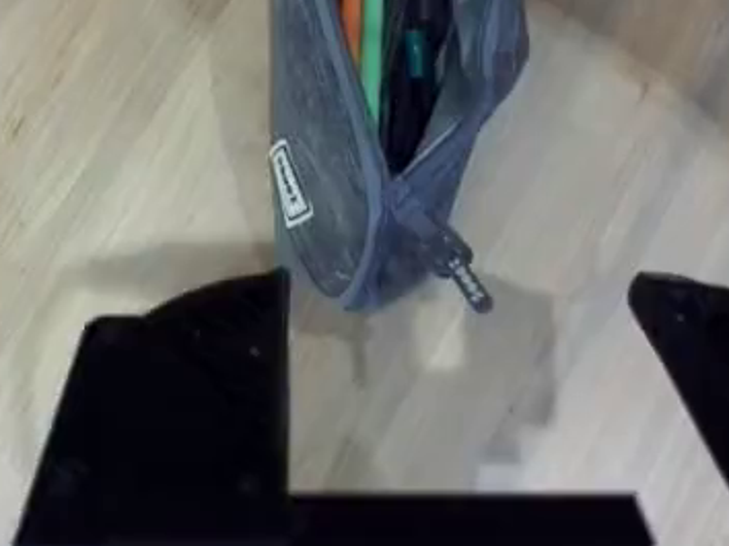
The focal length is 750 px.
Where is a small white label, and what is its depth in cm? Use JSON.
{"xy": [295, 211], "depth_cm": 33.7}
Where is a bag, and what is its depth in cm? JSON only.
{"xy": [365, 233], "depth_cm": 29.9}
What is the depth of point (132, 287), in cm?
37.2
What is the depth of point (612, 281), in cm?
38.2
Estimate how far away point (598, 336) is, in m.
0.38
